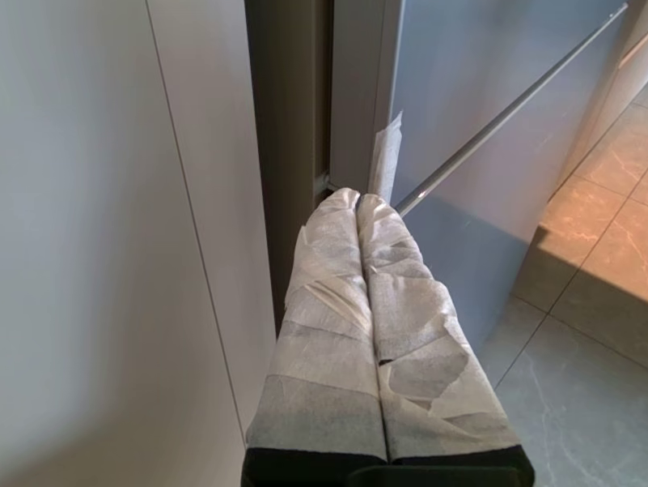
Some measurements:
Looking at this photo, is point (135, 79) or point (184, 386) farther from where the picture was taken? Point (184, 386)
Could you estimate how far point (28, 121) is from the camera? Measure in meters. 0.226 m
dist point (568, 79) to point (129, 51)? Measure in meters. 0.588 m
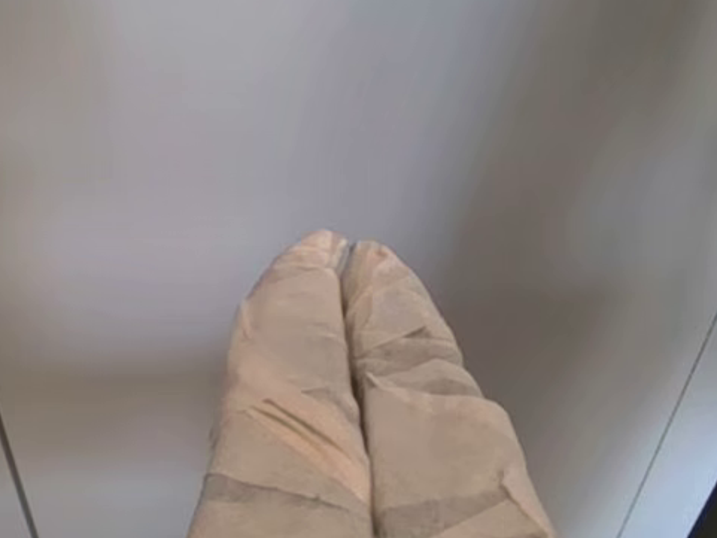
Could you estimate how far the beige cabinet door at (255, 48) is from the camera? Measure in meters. 0.428 m
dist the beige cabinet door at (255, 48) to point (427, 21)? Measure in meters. 0.078 m
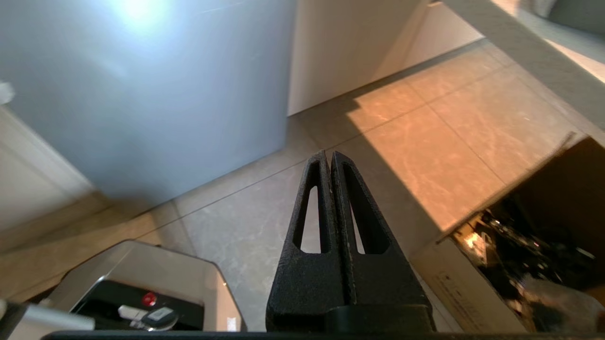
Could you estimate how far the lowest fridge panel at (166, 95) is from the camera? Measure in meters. 0.704 m
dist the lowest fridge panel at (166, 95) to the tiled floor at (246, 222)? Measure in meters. 0.525 m
